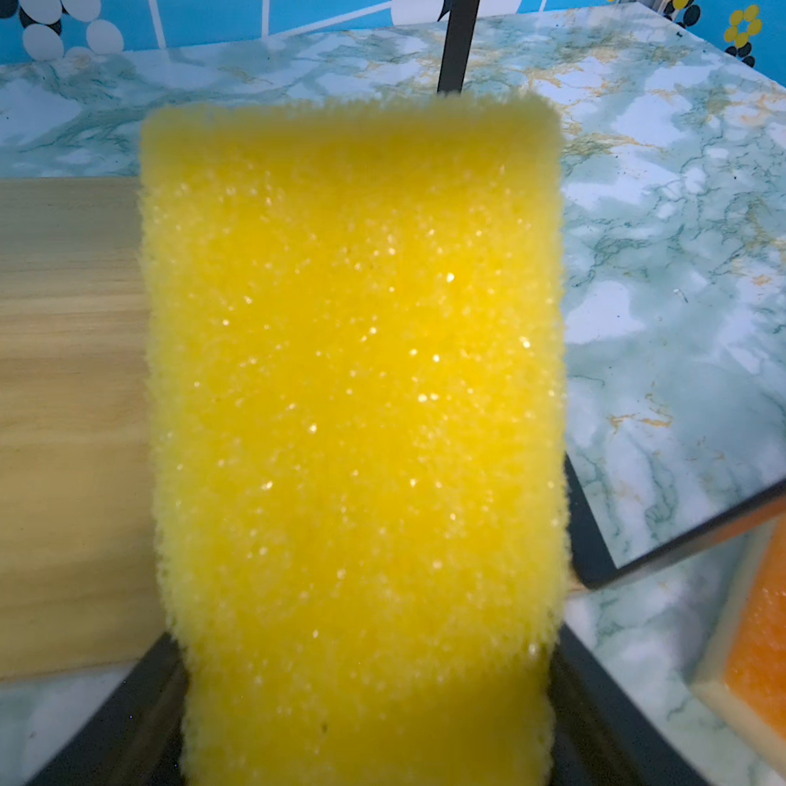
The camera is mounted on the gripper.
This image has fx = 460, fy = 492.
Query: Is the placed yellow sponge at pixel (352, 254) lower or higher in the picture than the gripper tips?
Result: Higher.
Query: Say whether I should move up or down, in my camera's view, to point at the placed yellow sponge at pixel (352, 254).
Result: Up.
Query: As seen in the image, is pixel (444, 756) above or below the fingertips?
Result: Below.
